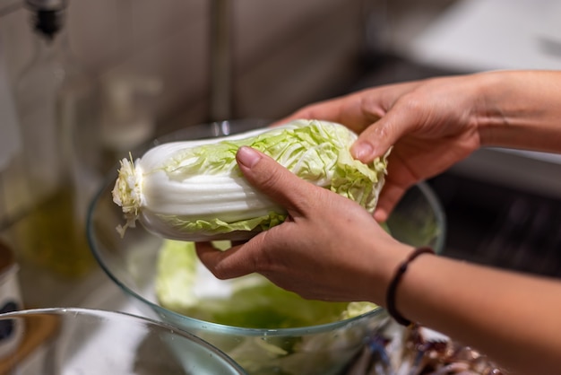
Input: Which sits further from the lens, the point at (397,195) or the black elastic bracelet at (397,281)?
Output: The point at (397,195)
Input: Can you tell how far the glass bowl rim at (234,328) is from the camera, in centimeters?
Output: 79.9 centimeters
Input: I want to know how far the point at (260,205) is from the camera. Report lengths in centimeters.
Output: 81.0 centimeters
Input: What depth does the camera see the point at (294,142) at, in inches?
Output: 33.0 inches
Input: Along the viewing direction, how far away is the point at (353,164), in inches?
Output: 32.7 inches
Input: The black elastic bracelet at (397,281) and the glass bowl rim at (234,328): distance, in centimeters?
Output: 15.7 centimeters
